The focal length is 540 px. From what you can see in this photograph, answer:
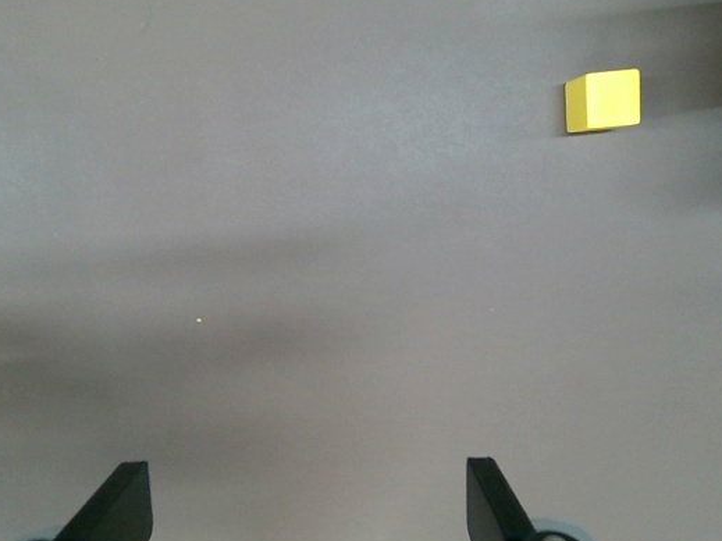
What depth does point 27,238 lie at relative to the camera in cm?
55.2

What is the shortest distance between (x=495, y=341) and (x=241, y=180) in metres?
0.319

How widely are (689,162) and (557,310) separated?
202 mm

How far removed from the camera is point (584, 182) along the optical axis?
56.0cm

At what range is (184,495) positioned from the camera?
1.985ft

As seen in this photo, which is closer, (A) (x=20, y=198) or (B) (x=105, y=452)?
(A) (x=20, y=198)

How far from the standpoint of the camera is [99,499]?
0.417 feet

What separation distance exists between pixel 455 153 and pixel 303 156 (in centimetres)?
15.4

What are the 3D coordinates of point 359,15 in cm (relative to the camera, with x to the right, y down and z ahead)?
(-0.2, -25.0, 52.7)

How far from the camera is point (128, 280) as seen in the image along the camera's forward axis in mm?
563

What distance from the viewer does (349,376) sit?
587 millimetres

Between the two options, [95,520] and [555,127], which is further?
[555,127]

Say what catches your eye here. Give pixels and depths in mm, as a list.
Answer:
- block [603,99]: 498 mm

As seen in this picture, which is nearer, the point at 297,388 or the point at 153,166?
the point at 153,166

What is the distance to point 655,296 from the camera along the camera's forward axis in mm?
582

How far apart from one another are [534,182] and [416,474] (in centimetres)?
34.5

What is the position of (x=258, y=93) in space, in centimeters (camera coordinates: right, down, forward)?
(-10.3, -17.7, 53.6)

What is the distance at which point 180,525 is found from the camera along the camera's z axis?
0.611 metres
